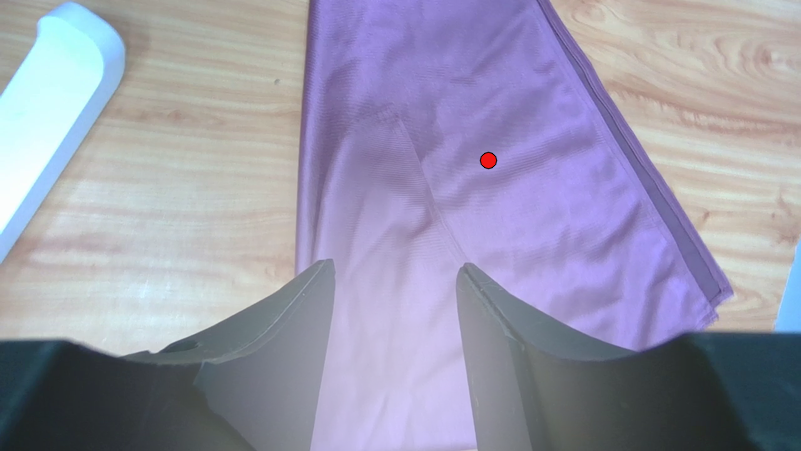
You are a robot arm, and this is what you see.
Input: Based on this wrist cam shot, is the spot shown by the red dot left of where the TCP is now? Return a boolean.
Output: false
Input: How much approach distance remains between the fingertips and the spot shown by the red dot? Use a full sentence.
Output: The fingertips would draw even with the spot shown by the red dot after a forward move of 117 mm.
